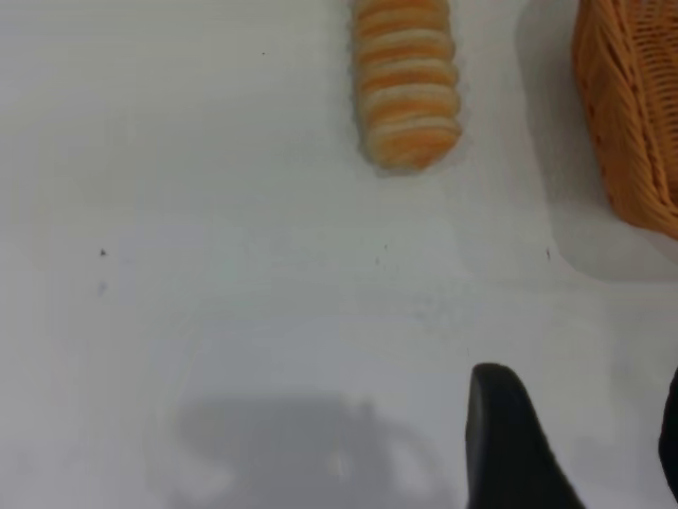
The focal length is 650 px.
Q: I'm wondering how far the bread seen at (406, 85) is from the spot at (173, 274). [inches] Leave out the unit.
A: 7.1
Q: Please compute the straight-line distance between the spot at (163, 40) and the spot at (537, 227). [inches] Leave out the unit.
A: 10.6
Q: Estimate the camera's range to the spot at (280, 431). [inches] Leave out the unit.
A: 14.6
Q: For this image, determine the depth of the spot at (163, 40). [inches] Leave out the unit.
A: 16.7
